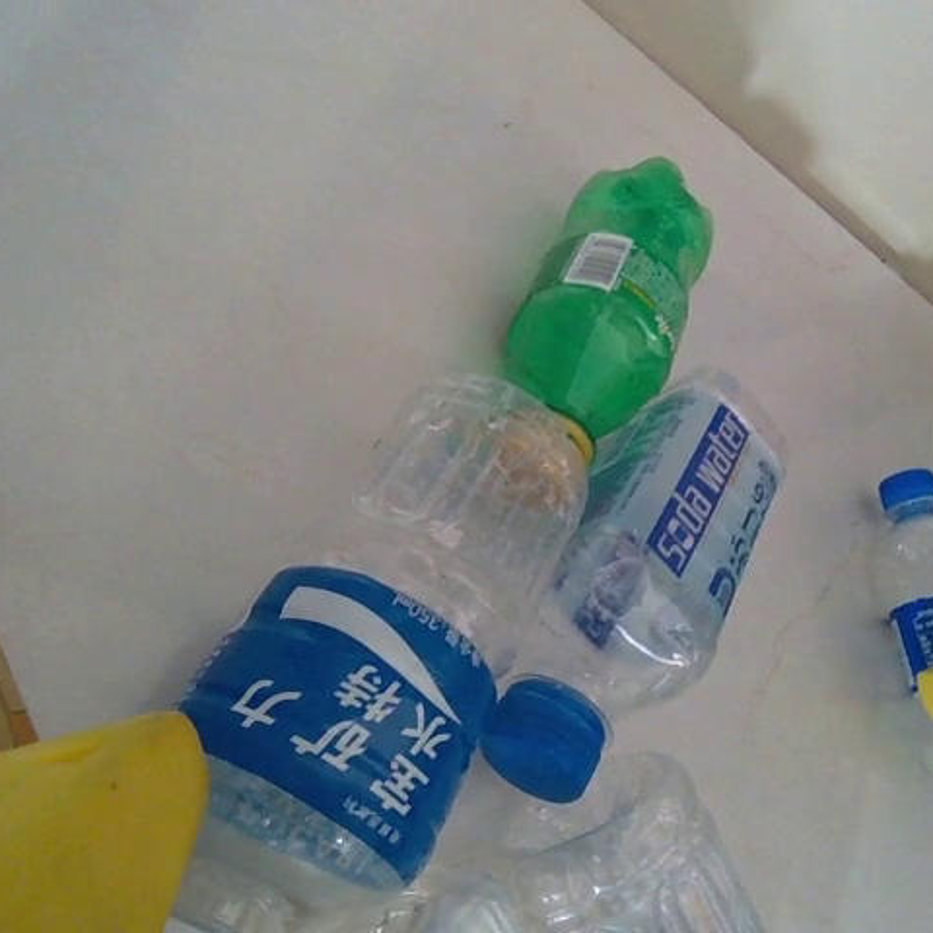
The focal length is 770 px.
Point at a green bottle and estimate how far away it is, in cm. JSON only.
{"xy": [609, 292], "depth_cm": 25.6}
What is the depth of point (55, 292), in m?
0.200
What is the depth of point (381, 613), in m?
0.159
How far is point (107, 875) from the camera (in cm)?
7.8
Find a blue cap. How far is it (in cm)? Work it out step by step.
Pixel: (545, 739)
Edges: (517, 786), (574, 691)
Apparent span = √((574 - 517)² + (786 - 691)²) = 111 px
Physical span ≈ 3.0 cm
Depth = focal length · physical span / apparent span = 770 · 3.0 / 111 = 20.8 cm
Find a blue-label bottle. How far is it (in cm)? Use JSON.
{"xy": [337, 749], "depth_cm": 14.1}
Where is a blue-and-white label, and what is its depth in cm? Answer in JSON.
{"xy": [677, 535], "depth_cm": 23.3}
